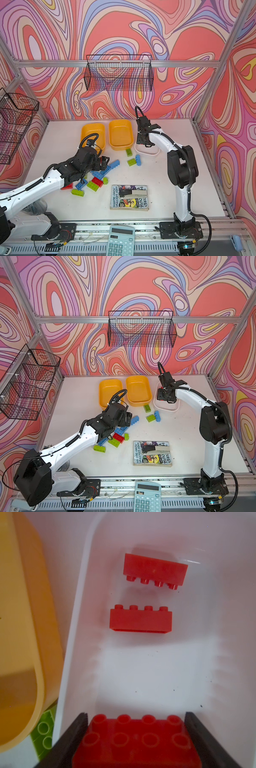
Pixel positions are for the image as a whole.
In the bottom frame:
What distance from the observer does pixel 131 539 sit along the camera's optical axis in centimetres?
15.7

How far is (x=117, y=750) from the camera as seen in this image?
7.2 centimetres

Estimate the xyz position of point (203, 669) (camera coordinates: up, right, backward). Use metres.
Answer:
(-0.033, 0.091, -0.170)

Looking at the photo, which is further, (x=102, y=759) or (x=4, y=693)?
(x=4, y=693)

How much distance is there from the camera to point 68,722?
131 millimetres

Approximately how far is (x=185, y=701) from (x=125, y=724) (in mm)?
115

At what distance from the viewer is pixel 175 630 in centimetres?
17.4

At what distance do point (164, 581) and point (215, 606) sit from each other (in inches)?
2.86

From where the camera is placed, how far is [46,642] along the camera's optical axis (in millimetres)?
136

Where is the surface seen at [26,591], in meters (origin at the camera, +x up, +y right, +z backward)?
(0.037, -0.082, -0.120)

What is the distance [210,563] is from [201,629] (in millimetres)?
75

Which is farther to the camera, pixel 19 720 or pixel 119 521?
pixel 19 720

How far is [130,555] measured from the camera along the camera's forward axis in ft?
0.477

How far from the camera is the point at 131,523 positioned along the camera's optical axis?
0.137 meters

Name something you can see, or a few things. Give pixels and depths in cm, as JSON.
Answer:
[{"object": "red studded plastic brick", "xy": [135, 744], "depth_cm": 7.5}]

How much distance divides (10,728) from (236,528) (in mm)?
275

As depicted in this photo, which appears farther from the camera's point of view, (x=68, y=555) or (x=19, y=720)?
(x=68, y=555)

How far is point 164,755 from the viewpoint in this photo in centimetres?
7.0
